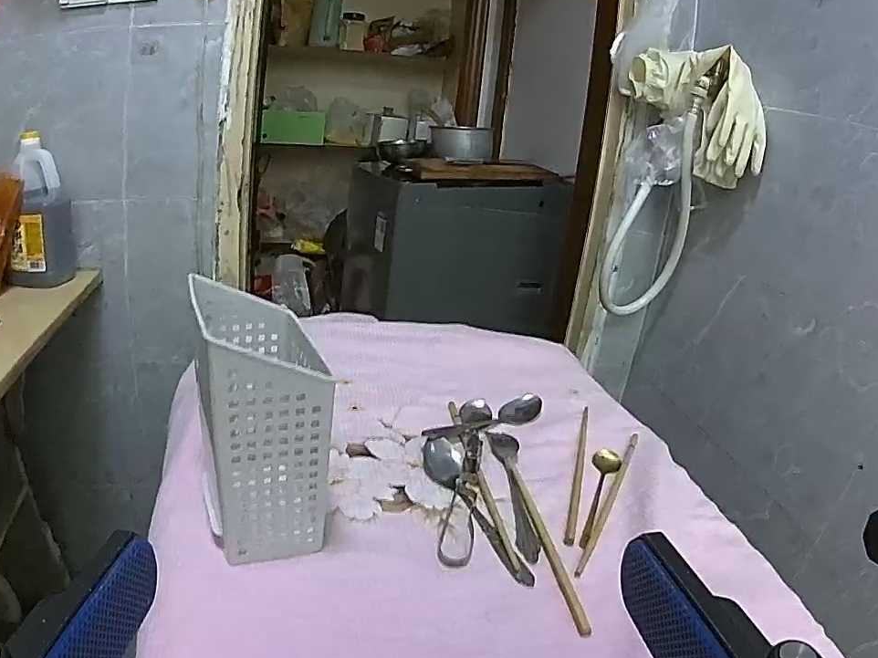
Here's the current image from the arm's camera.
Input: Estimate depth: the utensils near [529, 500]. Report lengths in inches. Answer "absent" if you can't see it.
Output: Around 17.6 inches.
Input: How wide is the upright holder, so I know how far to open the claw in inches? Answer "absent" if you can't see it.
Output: That'd be about 3.0 inches.
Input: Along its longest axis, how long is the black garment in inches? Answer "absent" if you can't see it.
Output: absent
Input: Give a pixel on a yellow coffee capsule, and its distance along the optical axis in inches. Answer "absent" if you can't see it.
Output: absent
